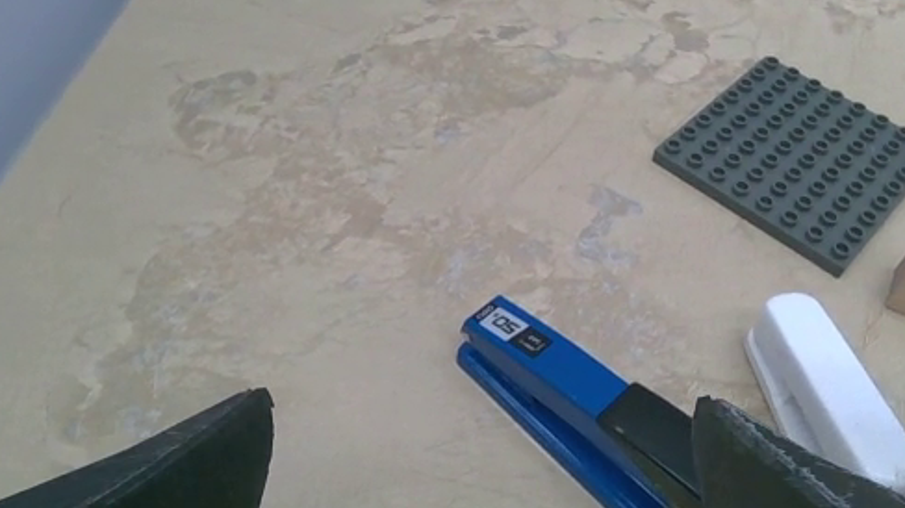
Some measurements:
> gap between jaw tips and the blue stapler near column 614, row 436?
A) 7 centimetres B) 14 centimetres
B
